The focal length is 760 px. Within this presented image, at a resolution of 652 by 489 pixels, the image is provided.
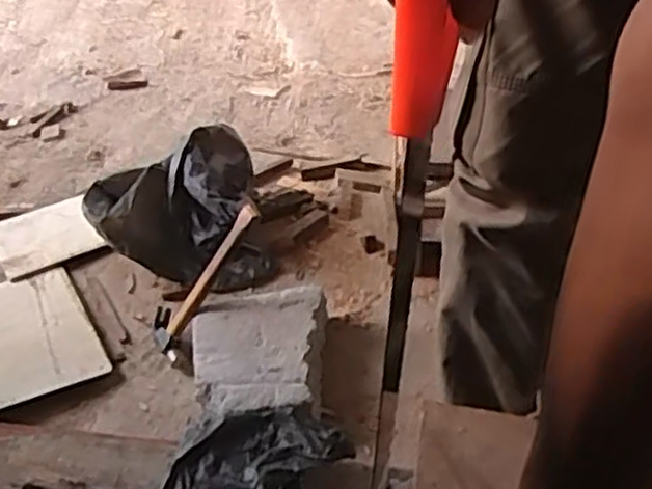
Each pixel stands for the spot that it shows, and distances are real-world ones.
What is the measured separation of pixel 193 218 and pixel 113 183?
15.0 cm

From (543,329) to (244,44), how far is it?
149.3cm

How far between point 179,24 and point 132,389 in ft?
4.425

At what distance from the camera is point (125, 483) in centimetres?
91.0

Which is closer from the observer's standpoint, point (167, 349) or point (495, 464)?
point (495, 464)

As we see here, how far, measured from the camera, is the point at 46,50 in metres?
1.975

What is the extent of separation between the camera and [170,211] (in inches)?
48.04

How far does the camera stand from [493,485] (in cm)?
47.0

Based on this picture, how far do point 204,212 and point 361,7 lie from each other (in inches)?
45.66

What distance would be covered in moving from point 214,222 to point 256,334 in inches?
9.45

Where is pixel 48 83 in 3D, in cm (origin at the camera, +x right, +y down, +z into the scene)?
(-70.5, -40.7, 183.9)

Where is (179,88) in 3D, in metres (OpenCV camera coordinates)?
(-0.359, -0.379, 1.791)

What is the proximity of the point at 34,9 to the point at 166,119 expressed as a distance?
0.866m

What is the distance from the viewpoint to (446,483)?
0.470 m

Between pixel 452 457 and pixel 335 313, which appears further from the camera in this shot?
pixel 335 313

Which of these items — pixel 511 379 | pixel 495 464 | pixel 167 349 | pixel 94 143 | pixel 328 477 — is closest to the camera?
pixel 495 464

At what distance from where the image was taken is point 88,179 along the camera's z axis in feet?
4.955

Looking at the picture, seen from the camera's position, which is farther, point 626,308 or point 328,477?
point 328,477

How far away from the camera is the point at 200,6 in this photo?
86.95 inches

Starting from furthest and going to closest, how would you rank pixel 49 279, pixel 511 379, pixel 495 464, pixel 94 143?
pixel 94 143
pixel 49 279
pixel 511 379
pixel 495 464

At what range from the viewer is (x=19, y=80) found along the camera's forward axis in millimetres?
1850

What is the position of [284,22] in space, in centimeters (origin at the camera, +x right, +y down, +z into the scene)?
(-11.7, -62.0, 205.6)

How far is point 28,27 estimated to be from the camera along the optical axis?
83.01 inches
